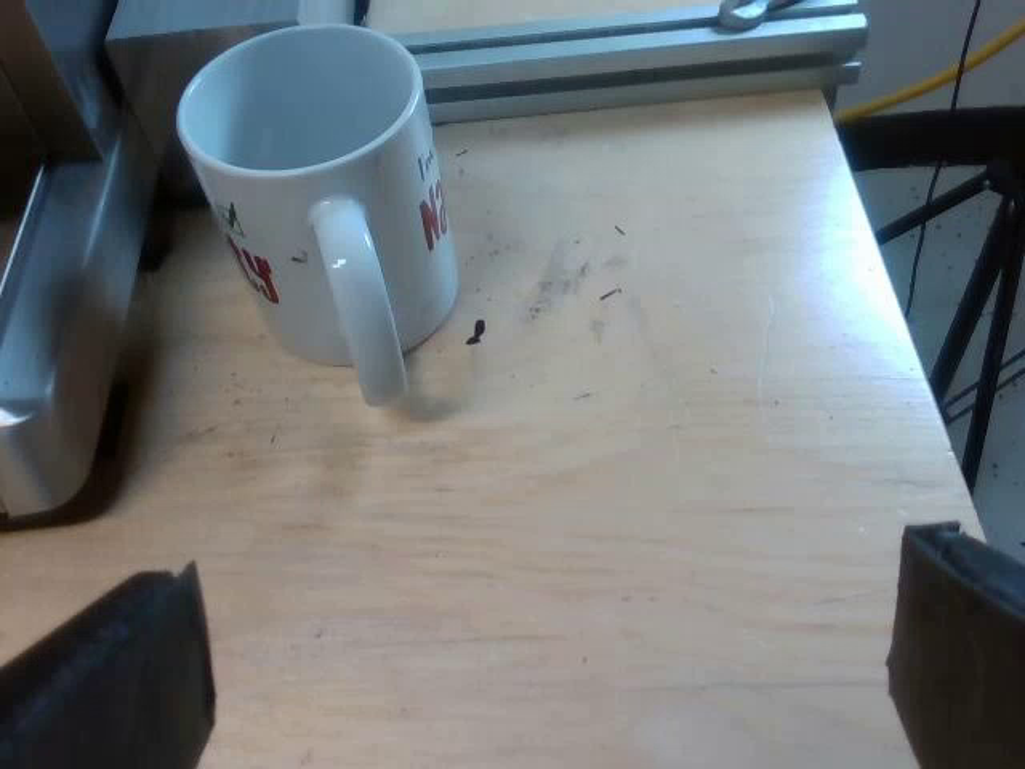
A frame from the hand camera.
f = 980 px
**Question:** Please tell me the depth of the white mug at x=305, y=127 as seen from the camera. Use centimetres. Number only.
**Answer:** 37.2

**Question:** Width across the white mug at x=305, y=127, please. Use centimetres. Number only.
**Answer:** 7.6

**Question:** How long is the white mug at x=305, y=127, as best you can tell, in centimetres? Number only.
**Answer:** 12.2

